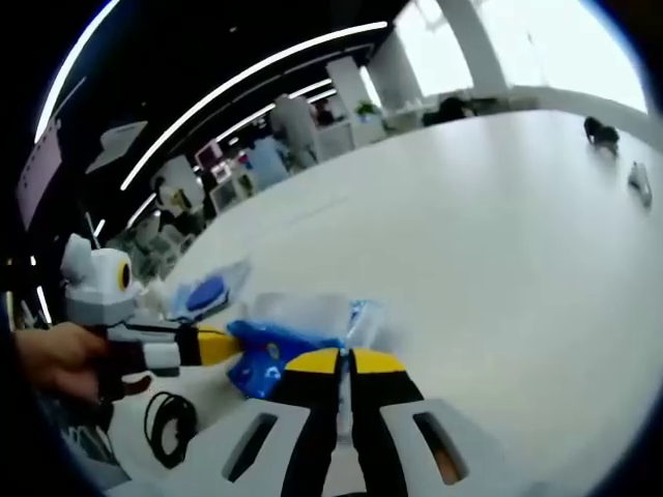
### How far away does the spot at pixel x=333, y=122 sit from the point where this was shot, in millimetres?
4756

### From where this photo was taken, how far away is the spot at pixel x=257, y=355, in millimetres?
160

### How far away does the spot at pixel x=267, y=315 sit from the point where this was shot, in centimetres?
15.9

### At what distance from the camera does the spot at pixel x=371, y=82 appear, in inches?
173.0

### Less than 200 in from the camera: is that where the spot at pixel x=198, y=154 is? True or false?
true

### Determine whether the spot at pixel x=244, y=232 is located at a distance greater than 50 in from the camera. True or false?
false

